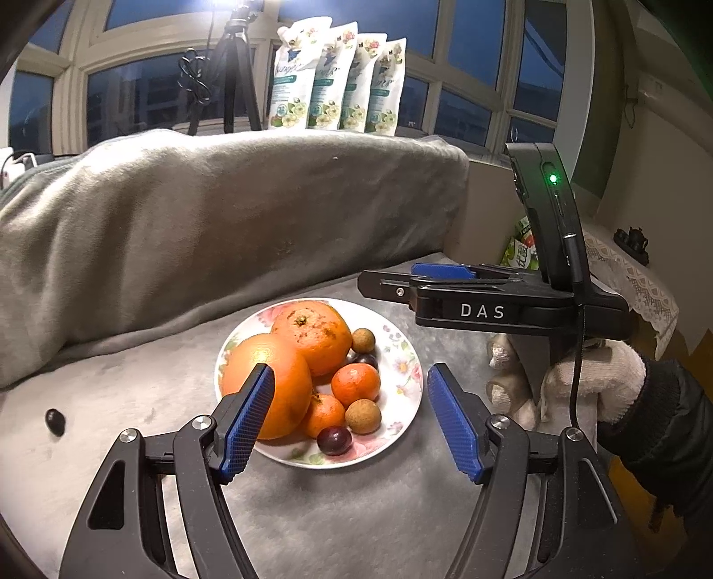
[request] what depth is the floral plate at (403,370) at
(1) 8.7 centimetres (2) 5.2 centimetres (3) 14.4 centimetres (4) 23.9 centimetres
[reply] 4
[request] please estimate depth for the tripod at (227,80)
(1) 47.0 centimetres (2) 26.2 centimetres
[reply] 2
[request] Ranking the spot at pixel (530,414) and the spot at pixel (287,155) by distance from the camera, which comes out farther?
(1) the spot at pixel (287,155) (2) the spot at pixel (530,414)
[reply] 1
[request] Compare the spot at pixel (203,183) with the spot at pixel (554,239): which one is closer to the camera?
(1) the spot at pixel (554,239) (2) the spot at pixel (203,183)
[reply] 1
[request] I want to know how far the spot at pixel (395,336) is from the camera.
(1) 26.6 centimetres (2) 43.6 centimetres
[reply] 1
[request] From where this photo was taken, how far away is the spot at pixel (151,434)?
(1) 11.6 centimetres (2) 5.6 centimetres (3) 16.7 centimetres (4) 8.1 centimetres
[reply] 3
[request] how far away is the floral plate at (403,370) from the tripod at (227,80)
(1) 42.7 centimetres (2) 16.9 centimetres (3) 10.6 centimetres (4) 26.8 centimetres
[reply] 1
